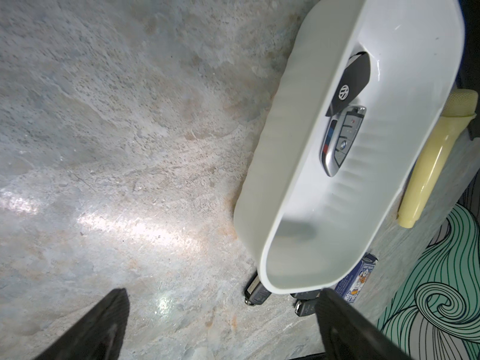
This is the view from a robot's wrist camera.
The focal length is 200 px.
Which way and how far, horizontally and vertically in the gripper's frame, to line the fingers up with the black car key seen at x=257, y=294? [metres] Right by 0.045 m; down by 0.138 m.
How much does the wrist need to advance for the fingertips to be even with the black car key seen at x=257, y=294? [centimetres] 10.0 cm.
